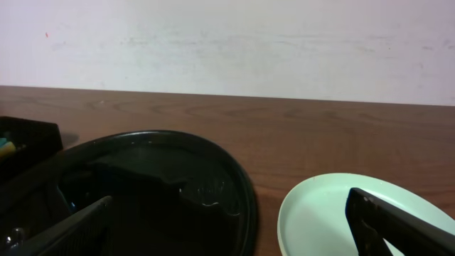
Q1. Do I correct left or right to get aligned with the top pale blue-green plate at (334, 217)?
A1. right

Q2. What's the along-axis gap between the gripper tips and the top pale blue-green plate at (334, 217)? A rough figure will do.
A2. roughly 140 millimeters

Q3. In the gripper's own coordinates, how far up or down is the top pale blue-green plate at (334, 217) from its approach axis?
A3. down by 148 millimeters

